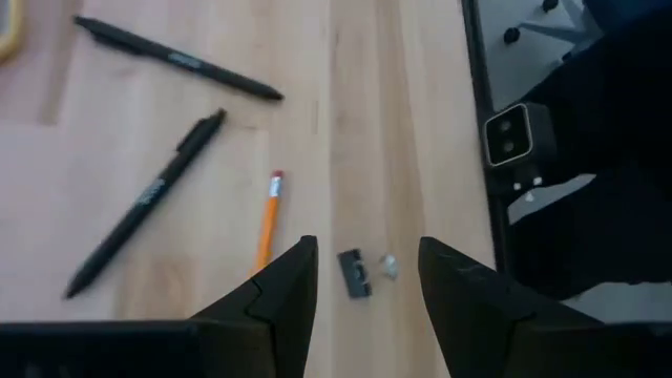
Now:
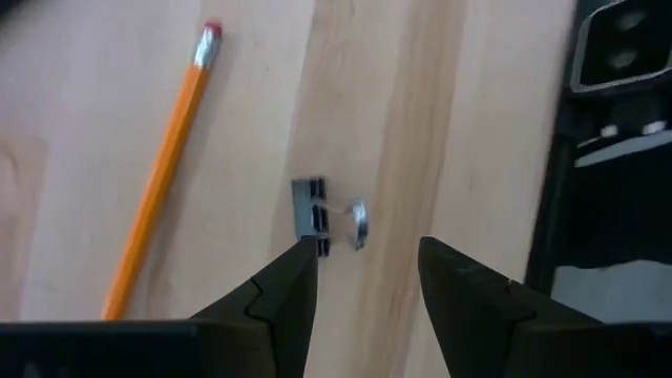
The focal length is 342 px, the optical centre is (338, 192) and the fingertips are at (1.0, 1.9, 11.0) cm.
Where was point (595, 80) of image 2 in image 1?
[500, 160]
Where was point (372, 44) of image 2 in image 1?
[365, 163]
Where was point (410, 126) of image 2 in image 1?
[400, 208]
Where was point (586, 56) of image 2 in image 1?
[489, 146]
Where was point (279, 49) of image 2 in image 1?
[315, 178]
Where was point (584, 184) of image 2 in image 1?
[519, 230]
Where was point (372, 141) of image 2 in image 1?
[380, 222]
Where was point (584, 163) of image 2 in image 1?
[513, 213]
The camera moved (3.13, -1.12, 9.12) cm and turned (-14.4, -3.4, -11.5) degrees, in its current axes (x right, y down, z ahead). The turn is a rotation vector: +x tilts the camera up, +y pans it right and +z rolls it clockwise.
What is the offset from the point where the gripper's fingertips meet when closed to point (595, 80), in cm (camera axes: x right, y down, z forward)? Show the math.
Same point in image 1: (500, 160)
Lens distortion: small
Without the rotation = (500, 160) rotated by (14.4, 3.4, 11.5) degrees = (546, 106)
Shift in x = 546 − 595 = -49 px
Pixels from centre = 546 − 338 = 208 px
Depth = (focal length × move right − pixels from centre × move ahead) ÷ shift = (342 × 3.13 − 208 × 9.12) ÷ (-49) = (1070.46 − 1896.96) ÷ (-49) = -826.5 ÷ (-49) = 16.9 cm
Right of the camera ≈ 12.9 cm
Down from the camera ≈ -5.6 cm
From the fingertips = (right, down, depth) − fingertips = (12.9, -5.6, 16.9) − (1.0, 1.9, 11.0) = (11.9, -7.5, 5.9) cm
Between the fingers? no
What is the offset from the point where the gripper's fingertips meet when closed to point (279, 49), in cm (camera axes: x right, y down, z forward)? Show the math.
Same point in image 1: (315, 178)
Lens distortion: small
Without the rotation = (315, 178) rotated by (14.4, 3.4, 11.5) degrees = (347, 87)
Shift in x = 347 − 279 = 68 px
Pixels from centre = 347 − 338 = 9 px
Depth = (focal length × move right − pixels from centre × move ahead) ÷ shift = (342 × 3.13 − 9 × 9.12) ÷ 68 = (1070.46 − 82.08) ÷ 68 = 988.38 ÷ 68 = 14.5 cm
Right of the camera = (x − centre x) × depth ÷ focal length = (279 − 338) × 14.5 ÷ 342 = -2.5 cm
Down from the camera = (y − centre y) × depth ÷ focal length = (49 − 192) × 14.5 ÷ 342 = -6.1 cm
From the fingertips = (right, down, depth) − fingertips = (-2.5, -6.1, 14.5) − (1.0, 1.9, 11.0) = (-3.5, -8.0, 3.5) cm
Between the fingers? no
